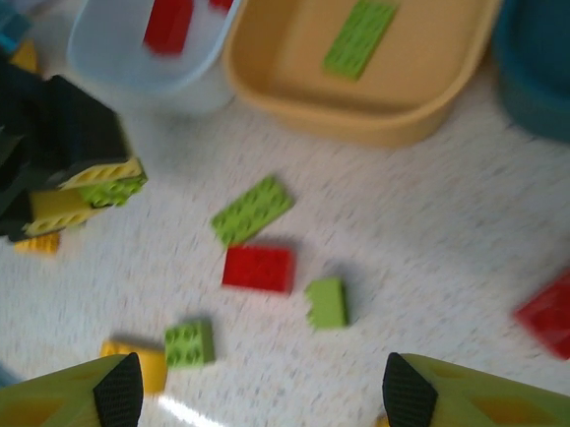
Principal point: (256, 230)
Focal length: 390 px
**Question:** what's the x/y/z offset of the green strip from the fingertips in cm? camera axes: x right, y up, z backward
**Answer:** 7.9, 18.2, -20.0

